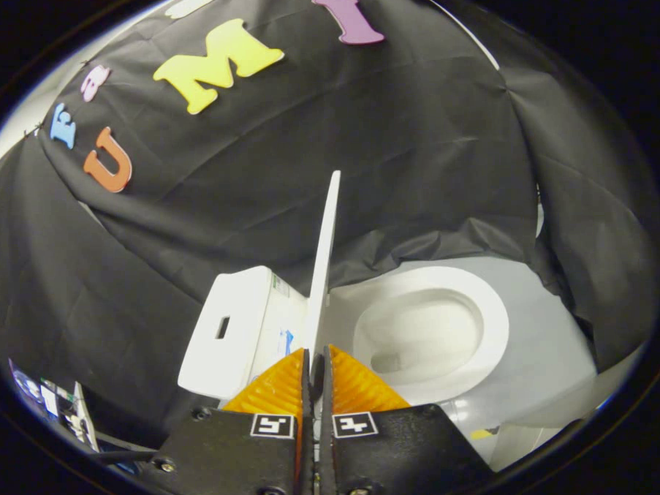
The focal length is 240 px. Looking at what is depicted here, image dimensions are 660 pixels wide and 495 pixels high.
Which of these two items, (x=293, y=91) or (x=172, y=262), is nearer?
(x=293, y=91)

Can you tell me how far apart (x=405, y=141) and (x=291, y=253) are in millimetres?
768

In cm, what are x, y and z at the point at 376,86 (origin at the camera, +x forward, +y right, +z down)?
(57.9, 16.1, -60.5)

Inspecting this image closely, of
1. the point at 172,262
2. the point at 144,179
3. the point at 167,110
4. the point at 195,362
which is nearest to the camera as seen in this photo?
the point at 195,362

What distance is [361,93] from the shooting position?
0.60 metres

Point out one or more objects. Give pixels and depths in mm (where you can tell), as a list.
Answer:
- exposed seat [487, 319]: 347 mm
- toilet lid [327, 246]
- tank [243, 330]: 416 mm

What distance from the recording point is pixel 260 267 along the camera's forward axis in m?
0.57

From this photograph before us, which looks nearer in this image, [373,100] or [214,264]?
[373,100]

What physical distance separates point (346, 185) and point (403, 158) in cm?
25.3

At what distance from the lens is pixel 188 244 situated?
3.315 ft

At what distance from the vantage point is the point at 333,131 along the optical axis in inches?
27.92

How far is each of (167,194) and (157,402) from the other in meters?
1.25

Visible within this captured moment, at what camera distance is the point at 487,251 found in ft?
2.95

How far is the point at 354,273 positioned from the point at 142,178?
44.97 inches

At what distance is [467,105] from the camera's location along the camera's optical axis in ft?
1.74

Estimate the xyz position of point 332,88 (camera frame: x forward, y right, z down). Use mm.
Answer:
(581, 15, -585)

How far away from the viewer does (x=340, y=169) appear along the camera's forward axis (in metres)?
0.82

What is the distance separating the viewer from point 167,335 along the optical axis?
958 millimetres
